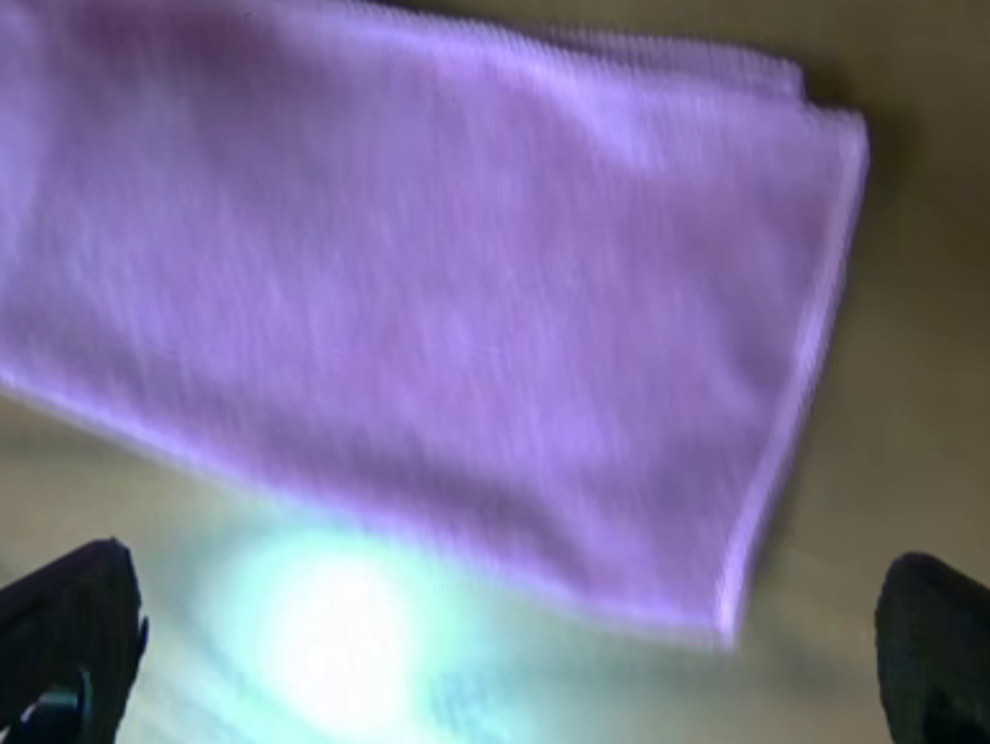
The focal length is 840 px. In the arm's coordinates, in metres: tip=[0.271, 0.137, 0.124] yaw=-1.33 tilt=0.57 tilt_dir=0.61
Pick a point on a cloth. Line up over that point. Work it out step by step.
Cloth: at (409, 260)
Where the gripper would land: (613, 489)
Gap right in the picture ≈ -0.059 m
Gap up in the picture ≈ 0.065 m
Picture right, in the arm's axes = (cos(yaw), sin(yaw)) = (cos(-1.33), sin(-1.33)) = (0.238, -0.971)
Picture up, in the arm's axes = (-sin(yaw), cos(yaw)) = (0.971, 0.238)
Move = gap right · picture right + gap up · picture up = -0.059 · (0.238, -0.971) + 0.065 · (0.971, 0.238) = (0.049, 0.073) m
Target = tip + move = (0.271, 0.137) + (0.049, 0.073) = (0.320, 0.210) m
Length of the move = √(0.049² + 0.073²) = 0.088 m
Lined up to begin with (within 0.02 m)? 0.088 ≥ 0.02, so no
